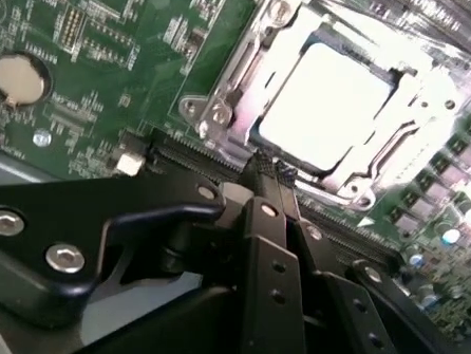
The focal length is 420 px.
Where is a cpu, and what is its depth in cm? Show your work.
Location: (324, 107)
Endpoints: (295, 157), (357, 62)
Size in pixels = √((357 - 295)² + (157 - 62)²) = 113 px
Real size ≈ 4.5 cm
Depth = focal length · real size / size in pixels = 420 · 4.5 / 113 = 16.7 cm
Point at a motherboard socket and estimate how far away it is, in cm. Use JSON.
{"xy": [214, 117], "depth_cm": 17.6}
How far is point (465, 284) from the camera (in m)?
0.23
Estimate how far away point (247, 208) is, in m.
0.12
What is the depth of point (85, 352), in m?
0.06
